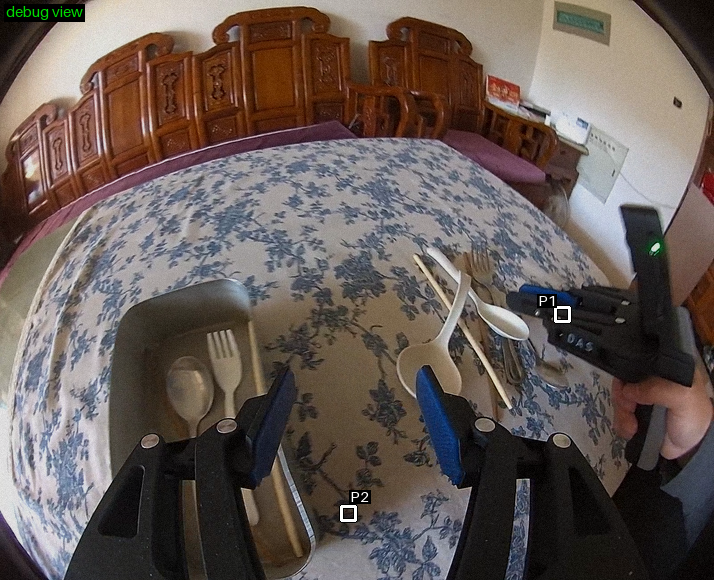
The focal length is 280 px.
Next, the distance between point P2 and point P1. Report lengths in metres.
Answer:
approximately 0.209 meters
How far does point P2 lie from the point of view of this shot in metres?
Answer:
approximately 0.145 meters
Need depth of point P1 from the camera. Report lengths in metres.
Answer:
approximately 0.164 meters
